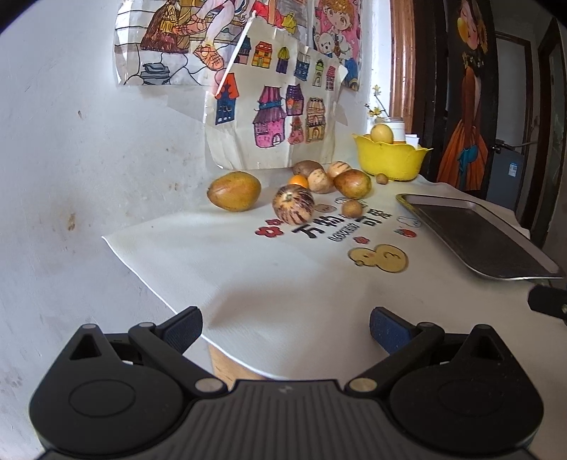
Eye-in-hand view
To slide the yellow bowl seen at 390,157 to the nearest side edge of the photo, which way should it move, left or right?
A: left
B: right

B: right

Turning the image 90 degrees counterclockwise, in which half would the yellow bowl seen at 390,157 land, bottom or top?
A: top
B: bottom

A: top

